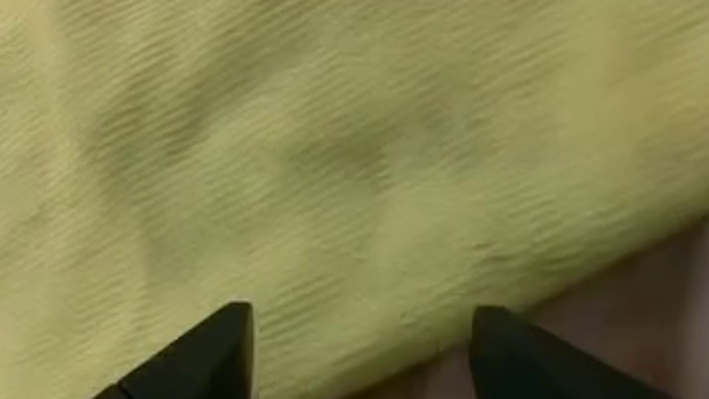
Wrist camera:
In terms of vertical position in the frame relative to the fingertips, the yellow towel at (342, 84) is further up.
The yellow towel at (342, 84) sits 5.3 cm from the gripper's fingertips.
